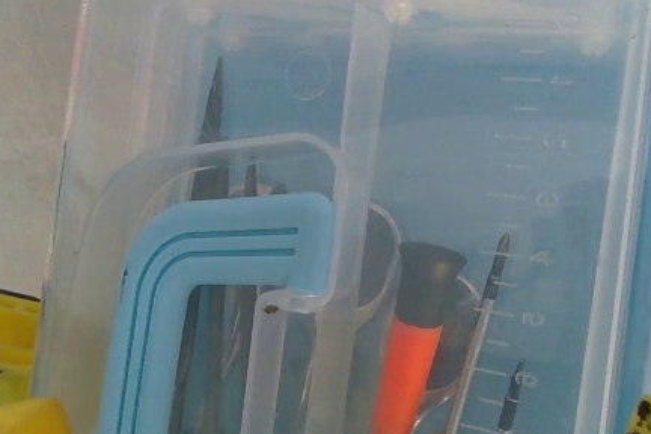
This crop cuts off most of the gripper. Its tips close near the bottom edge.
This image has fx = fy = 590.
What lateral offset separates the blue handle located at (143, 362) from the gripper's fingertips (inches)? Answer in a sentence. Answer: The left-right offset of the blue handle located at (143, 362) with respect to the end effector is 1.8 inches left.
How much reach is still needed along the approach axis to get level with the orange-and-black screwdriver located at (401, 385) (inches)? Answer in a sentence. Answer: The approach depth from the fingertips to the orange-and-black screwdriver located at (401, 385) is about 1.4 inches.
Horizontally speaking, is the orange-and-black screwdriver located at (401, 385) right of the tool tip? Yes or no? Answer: yes
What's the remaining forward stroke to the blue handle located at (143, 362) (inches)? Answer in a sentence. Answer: The gripper's remaining advance to be level with the blue handle located at (143, 362) is 1.4 inches.
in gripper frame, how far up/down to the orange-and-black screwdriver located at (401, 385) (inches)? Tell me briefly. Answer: Shift 1.0 inches down.
